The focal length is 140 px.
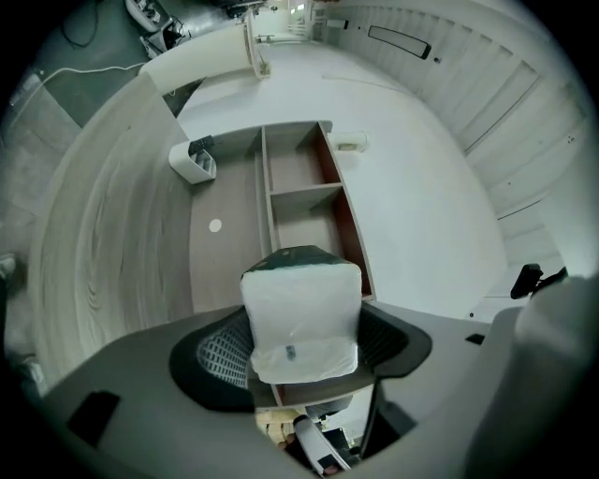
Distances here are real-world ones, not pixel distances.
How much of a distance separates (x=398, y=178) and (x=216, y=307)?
934 millimetres

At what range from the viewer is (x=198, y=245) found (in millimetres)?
452

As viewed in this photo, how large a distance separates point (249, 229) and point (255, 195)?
0.441 feet

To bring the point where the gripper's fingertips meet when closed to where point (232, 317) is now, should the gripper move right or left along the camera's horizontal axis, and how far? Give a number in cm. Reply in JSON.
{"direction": "left", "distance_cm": 4.2}

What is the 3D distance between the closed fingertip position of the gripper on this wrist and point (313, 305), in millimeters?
40

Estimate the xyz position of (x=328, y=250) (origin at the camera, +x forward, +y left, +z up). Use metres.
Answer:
(0.468, -0.097, -0.044)

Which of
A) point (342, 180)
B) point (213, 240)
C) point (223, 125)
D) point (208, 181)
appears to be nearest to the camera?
point (342, 180)

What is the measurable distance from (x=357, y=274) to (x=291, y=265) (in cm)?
3.7

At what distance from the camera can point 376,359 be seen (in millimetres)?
54

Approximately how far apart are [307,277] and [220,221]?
51.0 centimetres

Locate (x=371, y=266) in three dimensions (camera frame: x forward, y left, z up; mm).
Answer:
(464, -251, -103)

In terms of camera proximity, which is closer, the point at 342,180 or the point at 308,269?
the point at 308,269

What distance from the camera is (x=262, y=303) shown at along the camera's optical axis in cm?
7.0

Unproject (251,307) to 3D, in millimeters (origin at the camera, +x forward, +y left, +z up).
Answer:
(70, 27, -38)

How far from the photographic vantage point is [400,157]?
2.017 feet

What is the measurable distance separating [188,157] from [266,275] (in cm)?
54.2

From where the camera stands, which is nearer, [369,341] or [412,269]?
[369,341]

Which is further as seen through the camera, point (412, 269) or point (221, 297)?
point (412, 269)

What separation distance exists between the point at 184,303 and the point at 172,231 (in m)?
0.240

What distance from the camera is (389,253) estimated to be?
47.9 centimetres

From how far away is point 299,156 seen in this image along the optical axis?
0.561m

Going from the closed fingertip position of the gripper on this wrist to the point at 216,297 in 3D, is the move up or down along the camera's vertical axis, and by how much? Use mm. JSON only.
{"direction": "down", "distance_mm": 152}

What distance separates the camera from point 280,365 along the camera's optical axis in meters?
0.075

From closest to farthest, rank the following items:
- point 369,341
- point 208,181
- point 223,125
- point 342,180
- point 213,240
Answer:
point 369,341 < point 342,180 < point 213,240 < point 208,181 < point 223,125

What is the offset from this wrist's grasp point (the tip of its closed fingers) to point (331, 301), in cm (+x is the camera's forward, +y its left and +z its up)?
(-3.6, -1.0, 1.7)

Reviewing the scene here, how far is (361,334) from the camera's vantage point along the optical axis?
0.074m

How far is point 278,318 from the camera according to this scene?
7.1 cm
